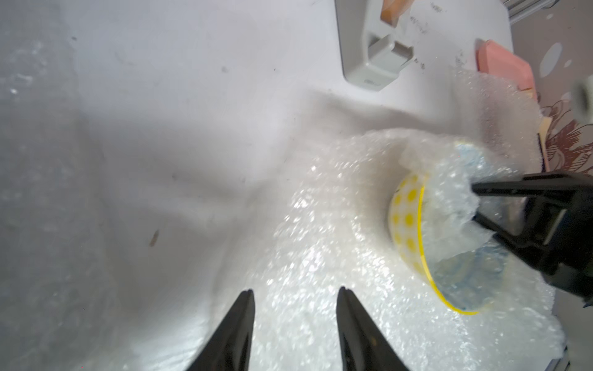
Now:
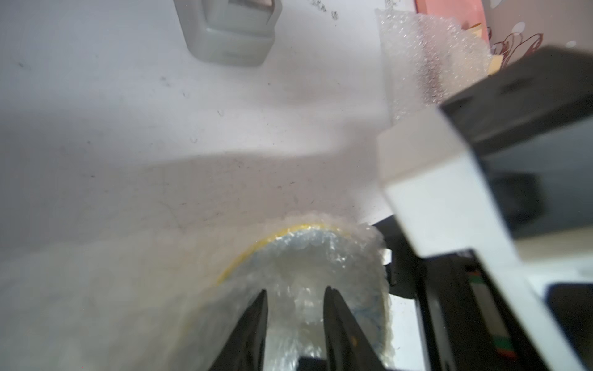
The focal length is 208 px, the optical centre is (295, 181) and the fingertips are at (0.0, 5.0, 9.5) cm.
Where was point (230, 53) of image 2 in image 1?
[369, 80]
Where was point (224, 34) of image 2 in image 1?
[374, 68]
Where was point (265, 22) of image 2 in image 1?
[401, 64]
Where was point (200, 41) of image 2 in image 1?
[356, 71]
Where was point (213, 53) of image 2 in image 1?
[359, 80]
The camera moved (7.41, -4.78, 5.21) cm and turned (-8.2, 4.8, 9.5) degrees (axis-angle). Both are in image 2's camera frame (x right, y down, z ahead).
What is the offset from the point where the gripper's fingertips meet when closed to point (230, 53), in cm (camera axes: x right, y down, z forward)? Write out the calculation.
Match in image 1: (369, 80)
Lens distortion: small
Without the rotation = (369, 80) rotated by (8.2, -4.8, -9.5) degrees = (334, 33)
Disparity in x = 334 - 230 = 104 px
Pixels from centre = 334 - 295 = 39 px
Depth = (focal length · move right - pixels from centre · move ahead) / disparity = (208 · 7.41 - 39 · 5.21) / 104 = (1541.28 - 203.19) / 104 = 1338.09 / 104 = 12.9 cm
Right of the camera ≈ -4.0 cm
Down from the camera ≈ -7.5 cm
Offset = (right, down, depth) - fingertips = (-4.0, -7.5, 12.9) - (0.0, 5.0, 9.5) = (-4.0, -12.5, 3.4) cm
Between the fingers? no
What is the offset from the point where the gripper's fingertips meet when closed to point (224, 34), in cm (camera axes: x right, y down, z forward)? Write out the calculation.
Match in image 1: (374, 68)
Lens distortion: small
Without the rotation = (374, 68) rotated by (8.2, -4.8, -9.5) degrees = (338, 18)
Disparity in x = 338 - 224 = 114 px
Pixels from centre = 338 - 295 = 43 px
Depth = (focal length · move right - pixels from centre · move ahead) / disparity = (208 · 7.41 - 43 · 5.21) / 114 = (1541.28 - 224.03) / 114 = 1317.25 / 114 = 11.6 cm
Right of the camera ≈ -4.0 cm
Down from the camera ≈ -7.7 cm
Offset = (right, down, depth) - fingertips = (-4.0, -7.7, 11.6) - (0.0, 5.0, 9.5) = (-4.0, -12.7, 2.1) cm
Between the fingers? no
